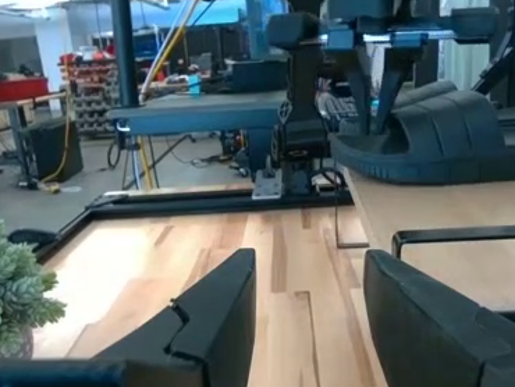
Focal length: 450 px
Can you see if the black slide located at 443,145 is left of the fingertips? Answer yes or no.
no
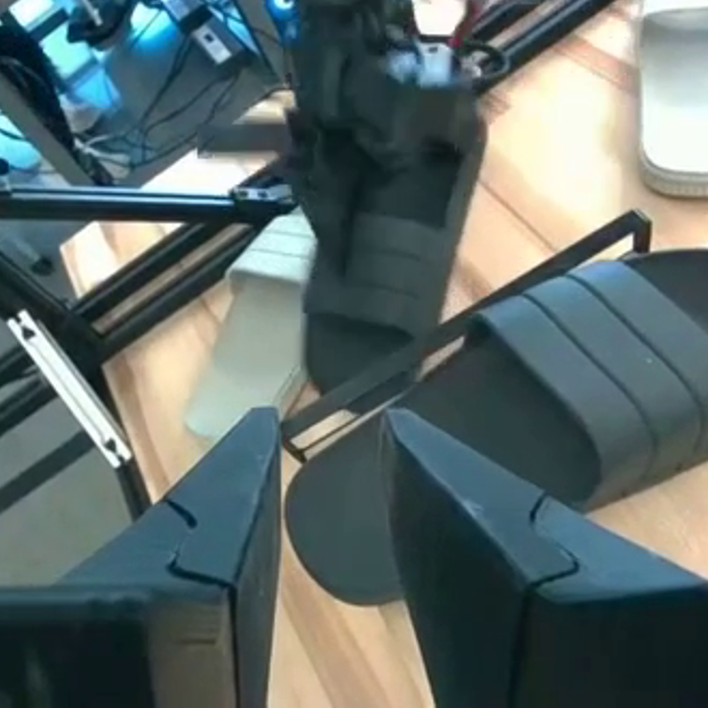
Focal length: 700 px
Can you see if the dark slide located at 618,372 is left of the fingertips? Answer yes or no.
no
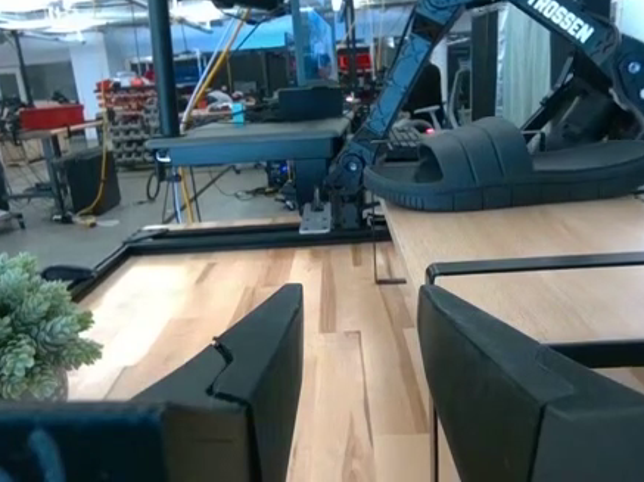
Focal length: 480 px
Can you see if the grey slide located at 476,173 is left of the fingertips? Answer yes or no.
no
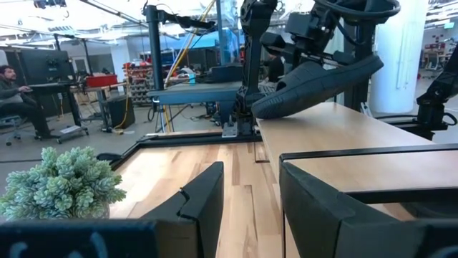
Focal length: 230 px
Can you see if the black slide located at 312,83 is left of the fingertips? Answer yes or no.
no
